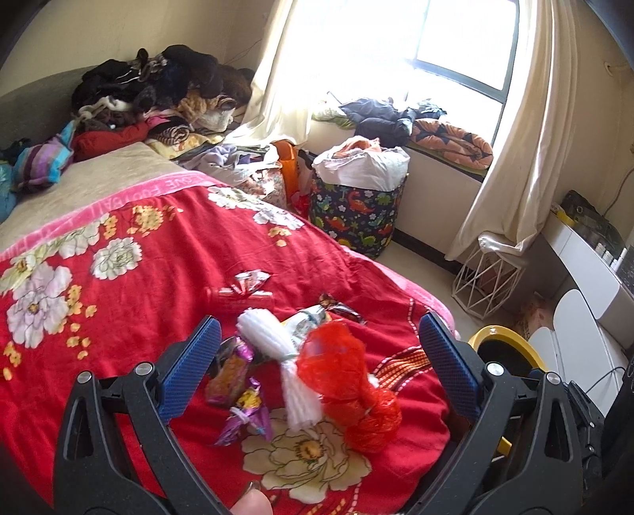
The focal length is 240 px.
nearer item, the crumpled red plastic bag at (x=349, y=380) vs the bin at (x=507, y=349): The crumpled red plastic bag
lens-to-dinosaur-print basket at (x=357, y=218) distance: 1.26 m
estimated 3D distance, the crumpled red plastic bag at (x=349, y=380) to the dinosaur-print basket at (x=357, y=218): 1.12 m
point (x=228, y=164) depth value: 1.24 m
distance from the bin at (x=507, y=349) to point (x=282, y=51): 1.90 m
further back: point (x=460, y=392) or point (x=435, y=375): Point (x=435, y=375)
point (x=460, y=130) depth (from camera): 1.17 m
